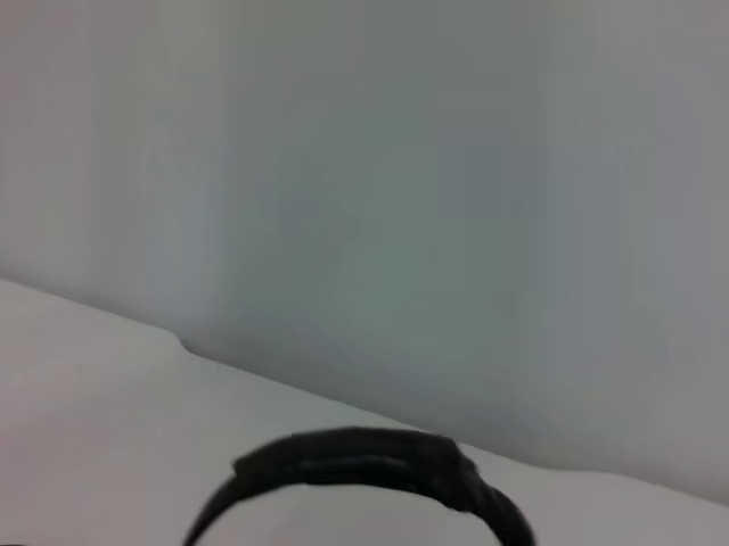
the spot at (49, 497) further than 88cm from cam no
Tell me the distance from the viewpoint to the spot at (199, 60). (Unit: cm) Estimated at 58.9cm.
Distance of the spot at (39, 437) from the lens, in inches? That's 19.0in.
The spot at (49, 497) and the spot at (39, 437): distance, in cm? It comes to 7.7cm.
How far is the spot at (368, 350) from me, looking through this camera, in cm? Around 55.2cm.
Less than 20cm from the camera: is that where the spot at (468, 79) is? no
